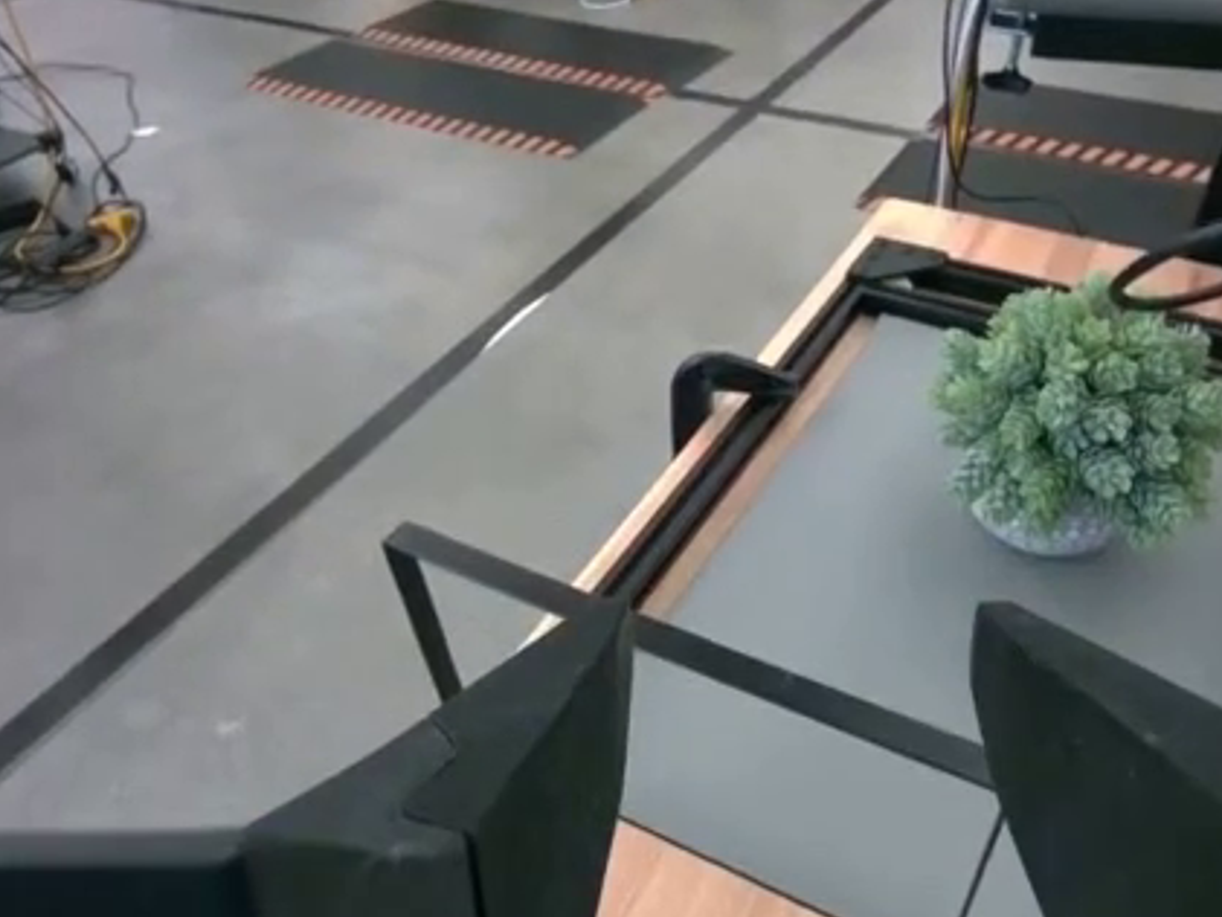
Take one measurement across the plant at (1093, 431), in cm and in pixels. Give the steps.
Physical span ≈ 12.8 cm
Edge pixels: (1054, 288), (1123, 537)
Span in the image = √((1123 - 1054)² + (537 - 288)²) = 258 px
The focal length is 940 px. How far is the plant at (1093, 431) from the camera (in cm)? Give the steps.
Distance from the camera = focal length · physical span / span in the image = 940 · 12.8 / 258 = 46.6 cm
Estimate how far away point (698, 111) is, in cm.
292.7
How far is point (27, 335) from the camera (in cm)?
218.4
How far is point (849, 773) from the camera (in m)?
0.43
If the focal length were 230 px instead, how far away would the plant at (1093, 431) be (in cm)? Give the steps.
Distance from the camera = focal length · physical span / span in the image = 230 · 12.8 / 258 = 11.4 cm
